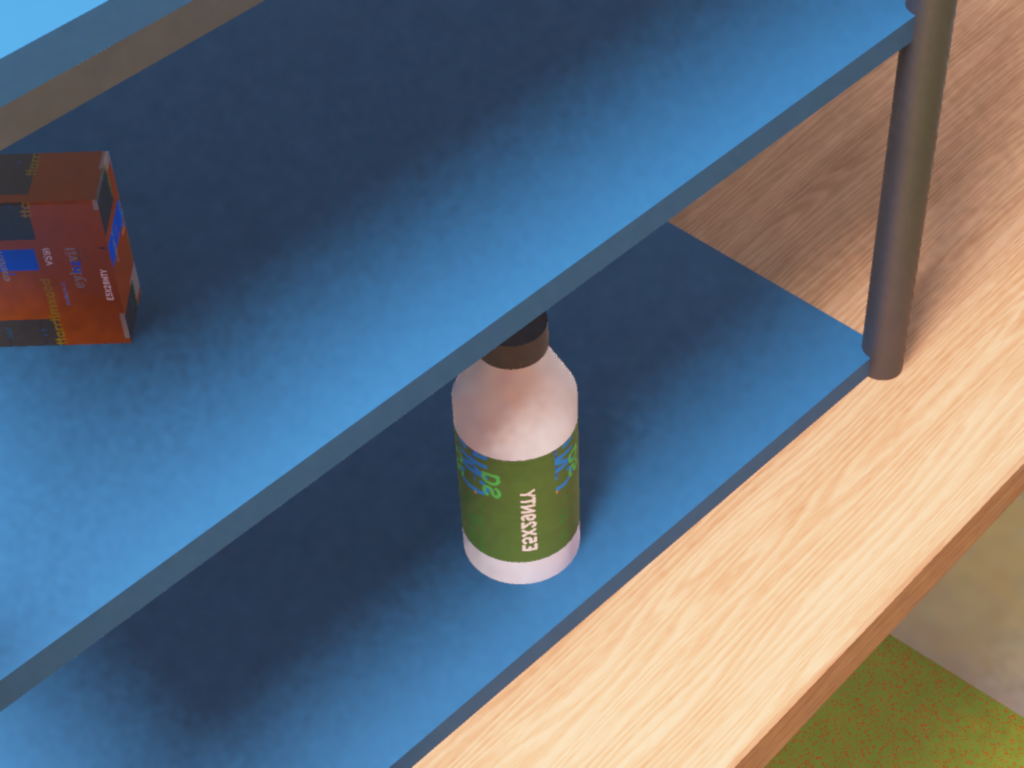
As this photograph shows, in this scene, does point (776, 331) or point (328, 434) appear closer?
point (328, 434)

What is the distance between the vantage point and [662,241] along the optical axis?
1.030m

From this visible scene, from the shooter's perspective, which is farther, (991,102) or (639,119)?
(991,102)

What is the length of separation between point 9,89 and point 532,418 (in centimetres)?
35.4

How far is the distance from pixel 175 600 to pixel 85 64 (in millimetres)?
732

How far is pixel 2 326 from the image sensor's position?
692 mm

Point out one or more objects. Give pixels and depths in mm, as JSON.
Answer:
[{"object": "bottle", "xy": [518, 459], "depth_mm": 815}]

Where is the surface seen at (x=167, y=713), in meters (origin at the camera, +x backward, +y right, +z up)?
(-0.831, -0.145, -0.139)

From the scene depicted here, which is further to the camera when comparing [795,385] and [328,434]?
[795,385]

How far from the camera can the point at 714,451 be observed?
3.034 ft

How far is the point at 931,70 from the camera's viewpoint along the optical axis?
838 millimetres

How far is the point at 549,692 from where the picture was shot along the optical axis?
2.780ft

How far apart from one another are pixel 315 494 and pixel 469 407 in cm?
13.5

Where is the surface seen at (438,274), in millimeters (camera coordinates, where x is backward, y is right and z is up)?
(-719, -27, 40)

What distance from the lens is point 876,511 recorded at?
35.92 inches

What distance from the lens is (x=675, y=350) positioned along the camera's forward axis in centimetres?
97.3

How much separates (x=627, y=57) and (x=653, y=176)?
77 mm

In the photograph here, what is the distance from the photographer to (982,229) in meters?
1.047
